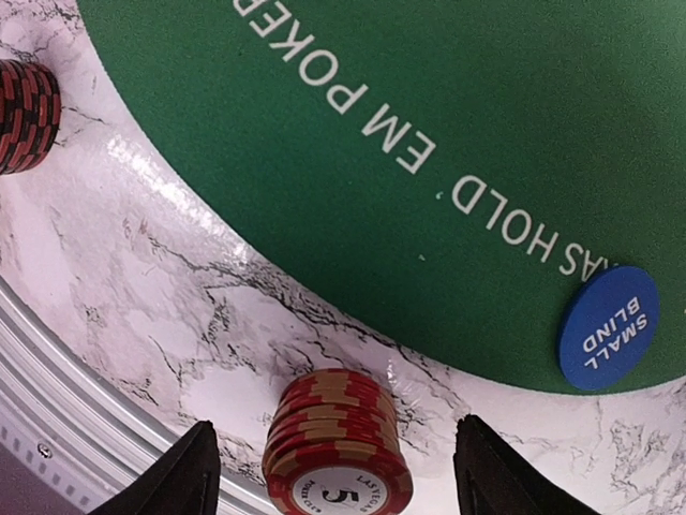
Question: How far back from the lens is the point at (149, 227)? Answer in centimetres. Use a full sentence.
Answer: The camera is separated from the point at (149, 227) by 10.4 cm.

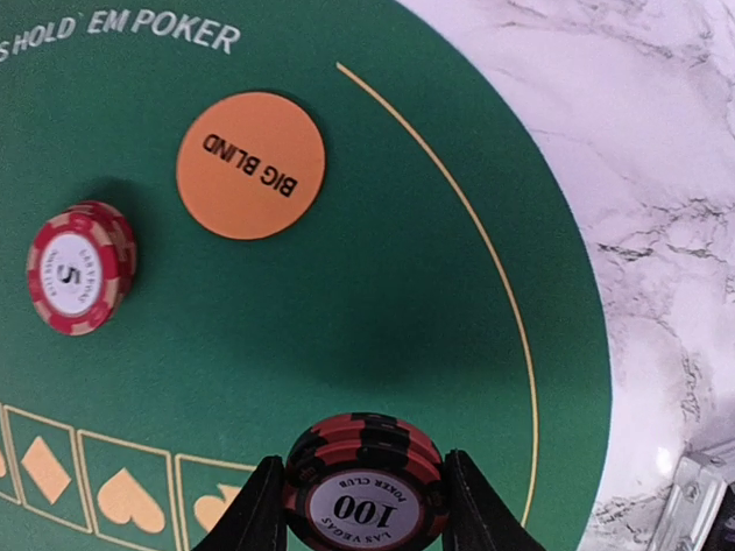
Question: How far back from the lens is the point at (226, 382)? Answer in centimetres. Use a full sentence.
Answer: The camera is separated from the point at (226, 382) by 12.6 cm.

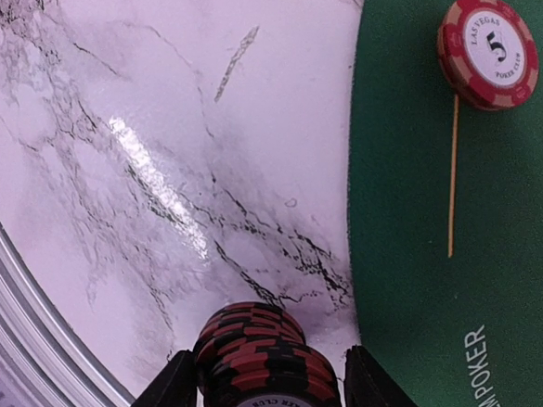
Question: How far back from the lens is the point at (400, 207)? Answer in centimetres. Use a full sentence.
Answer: The camera is separated from the point at (400, 207) by 10.0 cm.

